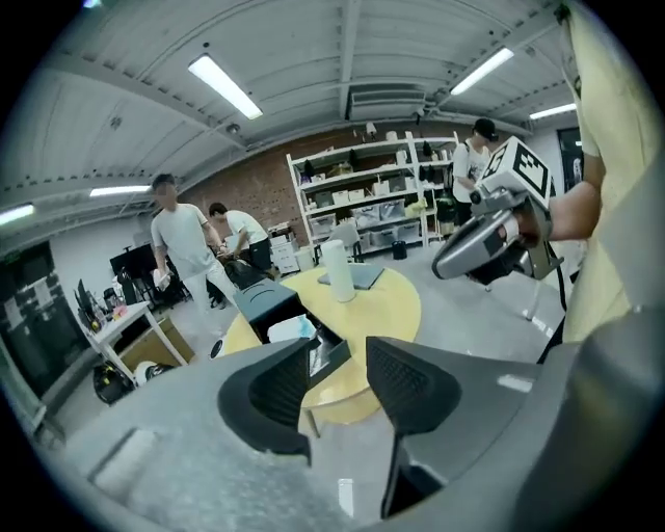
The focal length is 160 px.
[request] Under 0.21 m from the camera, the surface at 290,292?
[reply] no
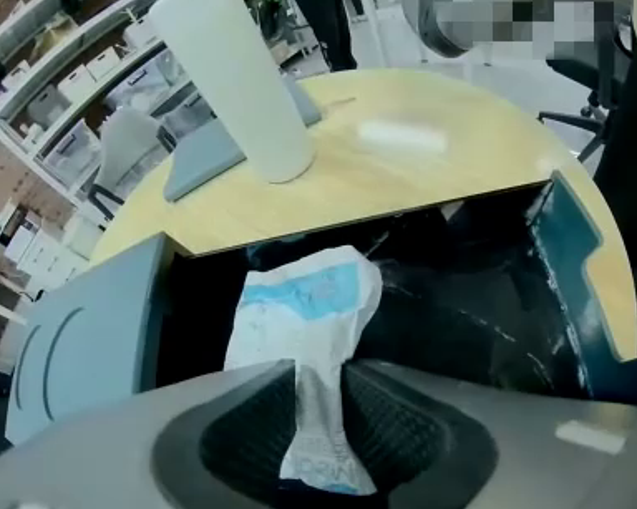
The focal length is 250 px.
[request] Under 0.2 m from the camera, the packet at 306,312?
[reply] yes
